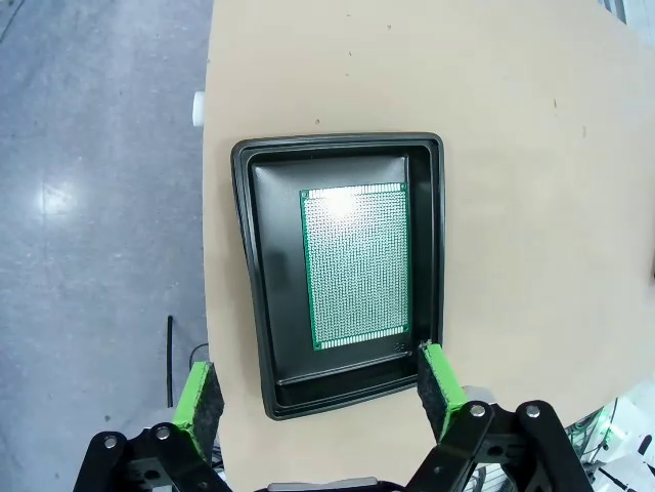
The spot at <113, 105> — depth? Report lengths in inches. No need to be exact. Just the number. 36
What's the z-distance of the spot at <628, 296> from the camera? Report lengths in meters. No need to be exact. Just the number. 0.41
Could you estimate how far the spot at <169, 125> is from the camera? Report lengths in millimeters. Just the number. 977
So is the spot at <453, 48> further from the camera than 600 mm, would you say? no
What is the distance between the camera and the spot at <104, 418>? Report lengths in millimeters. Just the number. 1089
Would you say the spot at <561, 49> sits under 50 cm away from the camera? yes
